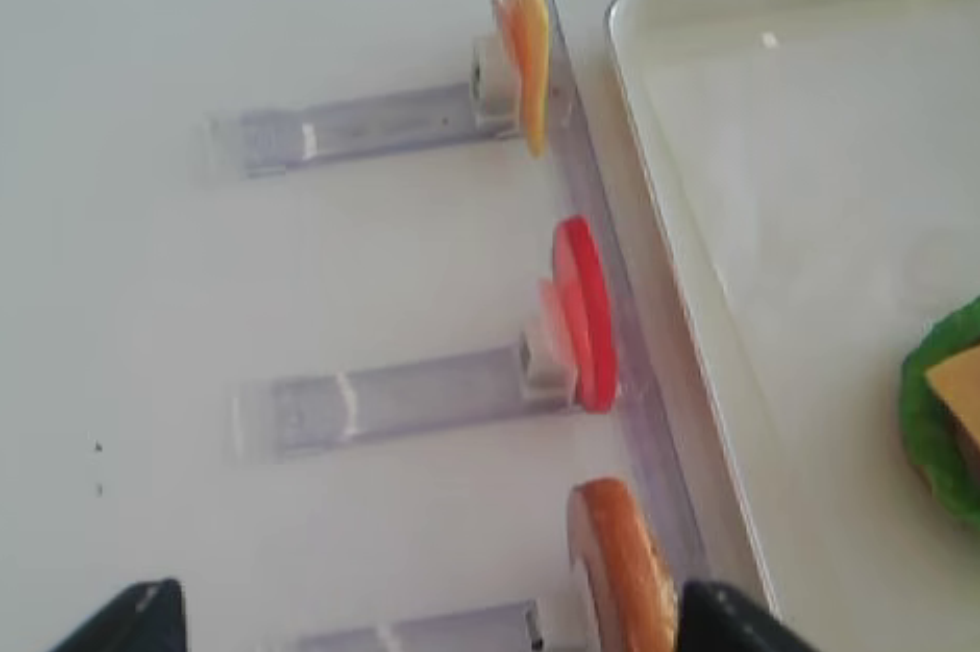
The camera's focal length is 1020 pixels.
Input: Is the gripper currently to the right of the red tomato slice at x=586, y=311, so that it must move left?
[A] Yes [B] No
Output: [B]
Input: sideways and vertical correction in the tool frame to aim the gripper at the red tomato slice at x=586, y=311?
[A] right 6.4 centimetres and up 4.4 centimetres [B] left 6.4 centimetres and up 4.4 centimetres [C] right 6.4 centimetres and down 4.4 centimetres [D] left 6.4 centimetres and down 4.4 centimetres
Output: [C]
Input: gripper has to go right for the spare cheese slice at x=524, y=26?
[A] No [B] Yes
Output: [B]
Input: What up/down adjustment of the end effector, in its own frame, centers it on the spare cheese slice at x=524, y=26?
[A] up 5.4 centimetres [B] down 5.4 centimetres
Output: [A]
